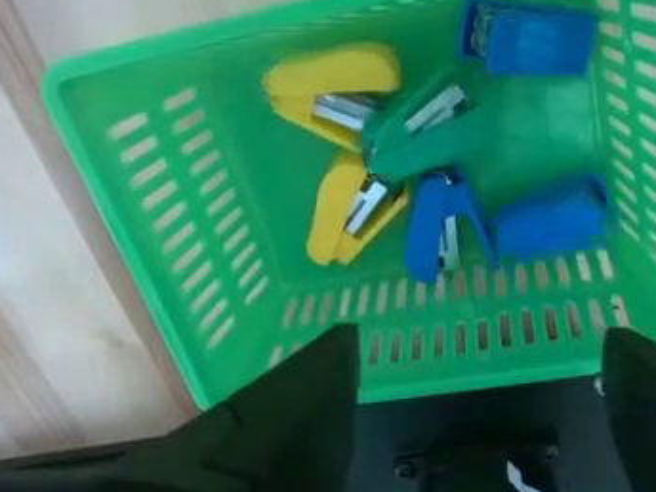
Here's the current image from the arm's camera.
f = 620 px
Query: Which object has the greater depth, the spot at pixel [193, 266] or the green basket at [651, 147]?
Result: the spot at pixel [193, 266]
Query: Is the spot at pixel [67, 252] nearer to the point the photo was taken from than the spot at pixel [346, 397]?
Result: no
Query: Given the spot at pixel [243, 441] and the spot at pixel [20, 21], return the one closer to the camera.
Result: the spot at pixel [243, 441]
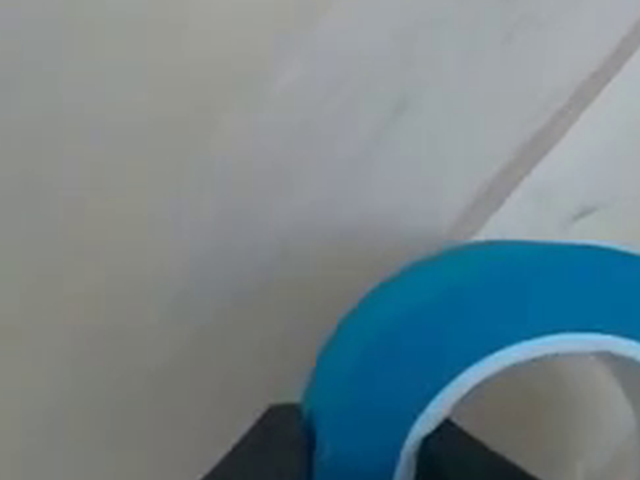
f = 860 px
Query: Which object has the greater depth, the spot at pixel [464, 294] or the blue tape roll at [564, 452]?
Result: the blue tape roll at [564, 452]
Query: Is the spot at pixel [501, 212] nearer to the point the photo was taken from than the spot at pixel [441, 360]?
Result: no
Query: Given the spot at pixel [27, 120] and the spot at pixel [628, 323], return the one closer to the camera.
Result: the spot at pixel [628, 323]
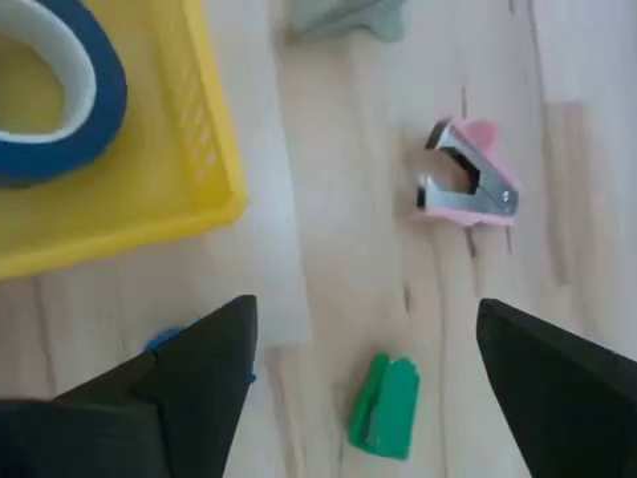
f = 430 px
Query: Is the pink stapler remover at [469, 186] nearer to the point the photo was taken from than the spot at pixel [60, 231]?
Result: no
Query: Given the spot at pixel [78, 308] and the spot at pixel [400, 202], return the one closer to the camera.
Result: the spot at pixel [78, 308]
